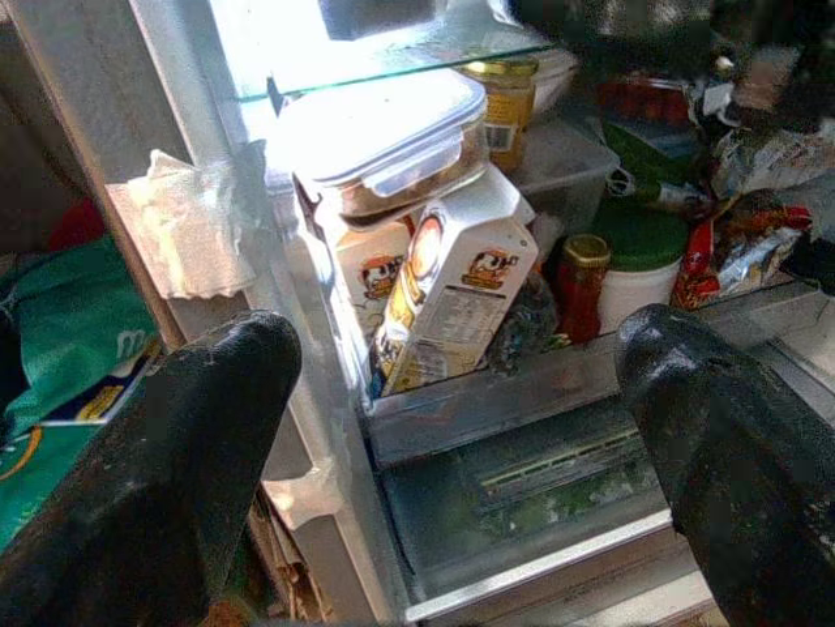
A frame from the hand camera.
I need the plastic container @ <379, 146> at the yellow jar. Do I move it left or right in the picture?
A: right
B: left
=> A: right
Direction in the image for moving the plastic container @ <379, 146> to the carton @ <471, 257>? Choose up or down.
A: down
B: up
=> A: down
Is the carton @ <471, 257> too broad to fit between fingers with a 7 inches opening?
A: No
B: Yes
=> A: No
Tell me the move, in the camera's own directions (left/right, up/down, forward/back), that brings the carton @ <471, 257> to where the yellow jar @ <505, 79> is.
A: 1.1 inches to the left, 5.4 inches up and 1.1 inches forward
B: 1.1 inches to the right, 5.4 inches down and 1.1 inches forward
C: 1.1 inches to the right, 5.4 inches up and 1.1 inches forward
D: 1.1 inches to the left, 5.4 inches down and 1.1 inches forward
=> C: 1.1 inches to the right, 5.4 inches up and 1.1 inches forward
